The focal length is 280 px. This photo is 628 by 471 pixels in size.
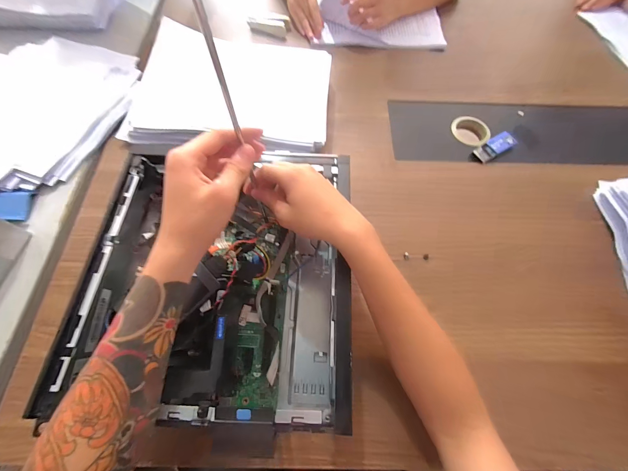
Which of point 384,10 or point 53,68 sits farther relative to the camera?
point 384,10

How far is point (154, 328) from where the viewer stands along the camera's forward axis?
9.04 inches

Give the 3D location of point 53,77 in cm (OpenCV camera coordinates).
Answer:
(-49.0, -29.7, 53.0)

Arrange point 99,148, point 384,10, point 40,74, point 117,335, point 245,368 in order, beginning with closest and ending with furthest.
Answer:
point 117,335 → point 245,368 → point 99,148 → point 40,74 → point 384,10

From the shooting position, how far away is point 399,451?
32.5 centimetres

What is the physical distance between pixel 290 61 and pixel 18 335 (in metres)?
0.58

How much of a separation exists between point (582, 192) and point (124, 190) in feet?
2.32

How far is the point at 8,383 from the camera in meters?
0.34

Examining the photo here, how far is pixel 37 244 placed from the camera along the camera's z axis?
16.12 inches

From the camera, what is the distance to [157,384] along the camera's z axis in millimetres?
237

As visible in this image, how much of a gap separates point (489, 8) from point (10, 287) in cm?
111.9

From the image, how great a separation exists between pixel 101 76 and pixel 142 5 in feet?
0.85

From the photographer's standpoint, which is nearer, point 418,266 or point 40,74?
point 418,266

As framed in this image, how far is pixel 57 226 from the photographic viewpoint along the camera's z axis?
16.74 inches

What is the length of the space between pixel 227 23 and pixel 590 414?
1.04 metres

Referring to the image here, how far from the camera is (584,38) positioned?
0.70 meters

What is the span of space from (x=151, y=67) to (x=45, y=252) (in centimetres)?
33.8

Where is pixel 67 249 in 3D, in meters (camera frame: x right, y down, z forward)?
(-0.362, 0.021, 0.414)

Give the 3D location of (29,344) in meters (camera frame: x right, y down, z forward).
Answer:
(-0.369, 0.142, 0.367)

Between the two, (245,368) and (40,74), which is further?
(40,74)

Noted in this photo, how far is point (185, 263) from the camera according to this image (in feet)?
0.79

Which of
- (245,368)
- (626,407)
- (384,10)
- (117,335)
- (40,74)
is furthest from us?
(384,10)

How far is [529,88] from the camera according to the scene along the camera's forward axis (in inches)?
23.37
